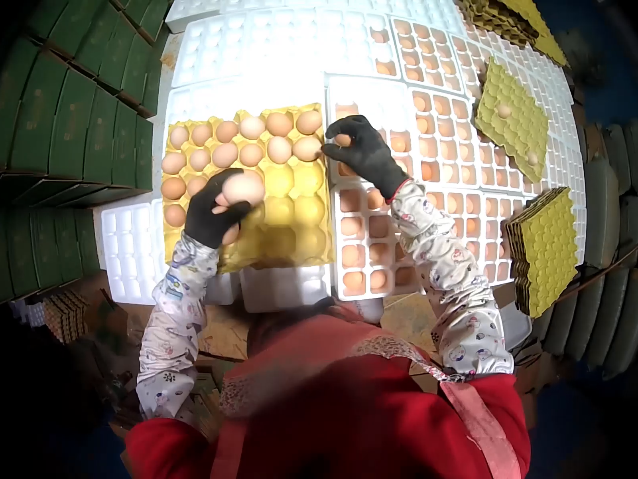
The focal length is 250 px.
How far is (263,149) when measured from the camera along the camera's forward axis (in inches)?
15.45

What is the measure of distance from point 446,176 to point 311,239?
1.160 ft

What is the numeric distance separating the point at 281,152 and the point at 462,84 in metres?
0.53

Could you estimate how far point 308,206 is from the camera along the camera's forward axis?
406mm

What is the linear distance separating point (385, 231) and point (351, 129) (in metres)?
0.27

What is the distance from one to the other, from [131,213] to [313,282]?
1.573 feet

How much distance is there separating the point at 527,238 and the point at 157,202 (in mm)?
875

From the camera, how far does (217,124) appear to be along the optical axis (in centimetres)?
38.4

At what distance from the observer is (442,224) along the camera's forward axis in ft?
0.96

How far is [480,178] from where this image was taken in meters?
0.50

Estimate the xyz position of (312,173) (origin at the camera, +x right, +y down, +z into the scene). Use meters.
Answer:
(-0.011, -0.112, 0.405)

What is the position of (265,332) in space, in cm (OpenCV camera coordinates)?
(-10.7, 18.8, 46.3)

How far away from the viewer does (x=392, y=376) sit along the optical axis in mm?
236

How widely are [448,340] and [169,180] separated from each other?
0.51 meters

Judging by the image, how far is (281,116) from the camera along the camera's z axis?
0.39 m

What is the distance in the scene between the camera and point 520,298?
1.697ft

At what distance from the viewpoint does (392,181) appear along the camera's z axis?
0.30 metres

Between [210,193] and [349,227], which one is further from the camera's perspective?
[349,227]

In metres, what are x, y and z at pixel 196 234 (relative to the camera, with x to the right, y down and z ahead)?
(-0.152, -0.006, 0.277)
